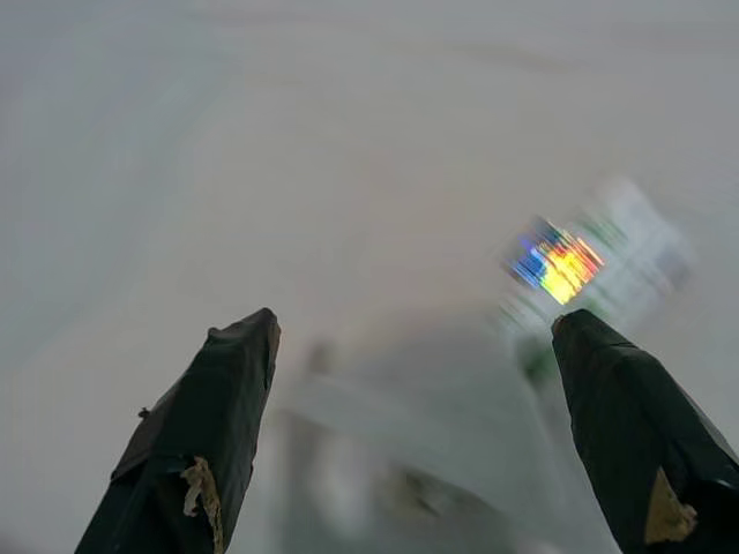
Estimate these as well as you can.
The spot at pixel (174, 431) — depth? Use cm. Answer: The camera is 6.6 cm from the spot at pixel (174, 431).
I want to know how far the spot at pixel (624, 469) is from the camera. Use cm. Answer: It's about 7.3 cm away.
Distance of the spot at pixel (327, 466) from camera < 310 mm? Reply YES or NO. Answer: YES
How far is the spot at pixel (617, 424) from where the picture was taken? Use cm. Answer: Its depth is about 7.6 cm.
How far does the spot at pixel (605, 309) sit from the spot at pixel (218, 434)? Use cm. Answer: Straight line: 13.6 cm.
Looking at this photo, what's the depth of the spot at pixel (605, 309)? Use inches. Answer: About 6.2 in from the camera.
